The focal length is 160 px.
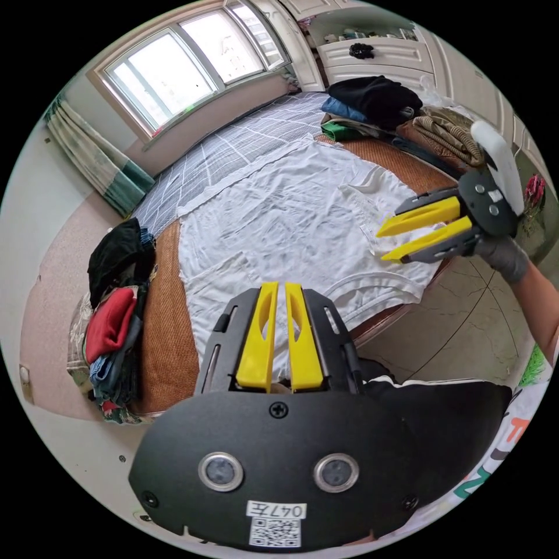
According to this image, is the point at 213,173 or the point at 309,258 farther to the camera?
the point at 213,173

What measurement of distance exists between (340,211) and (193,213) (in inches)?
39.21

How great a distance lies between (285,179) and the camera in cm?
82.9

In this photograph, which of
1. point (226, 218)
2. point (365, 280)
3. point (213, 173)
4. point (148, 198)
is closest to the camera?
point (365, 280)

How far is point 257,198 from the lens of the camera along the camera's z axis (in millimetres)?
834

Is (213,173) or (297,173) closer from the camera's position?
(297,173)

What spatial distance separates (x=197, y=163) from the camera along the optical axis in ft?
5.44

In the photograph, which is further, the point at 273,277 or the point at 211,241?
the point at 211,241

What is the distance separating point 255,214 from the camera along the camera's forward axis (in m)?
0.78

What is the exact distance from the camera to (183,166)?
1.93 metres

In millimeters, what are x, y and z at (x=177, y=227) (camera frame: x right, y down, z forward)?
(-763, -418, 1026)

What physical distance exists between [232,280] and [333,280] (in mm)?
387

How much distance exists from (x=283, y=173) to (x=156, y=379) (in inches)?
52.29

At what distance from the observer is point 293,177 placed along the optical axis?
821 millimetres

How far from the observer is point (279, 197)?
2.537 feet

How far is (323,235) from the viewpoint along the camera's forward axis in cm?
59.5

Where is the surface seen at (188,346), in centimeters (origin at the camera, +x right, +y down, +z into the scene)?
(-39.7, 26.2, 60.6)

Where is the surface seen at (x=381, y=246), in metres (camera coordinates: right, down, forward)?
(0.343, -0.131, 0.494)

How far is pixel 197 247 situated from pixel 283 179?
621mm

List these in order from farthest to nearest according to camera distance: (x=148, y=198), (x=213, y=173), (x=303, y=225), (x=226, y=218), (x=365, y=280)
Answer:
(x=148, y=198) > (x=213, y=173) > (x=226, y=218) > (x=303, y=225) > (x=365, y=280)

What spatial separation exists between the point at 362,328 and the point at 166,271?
105.1cm

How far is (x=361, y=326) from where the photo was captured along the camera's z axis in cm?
45.7

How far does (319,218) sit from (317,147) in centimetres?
70.7
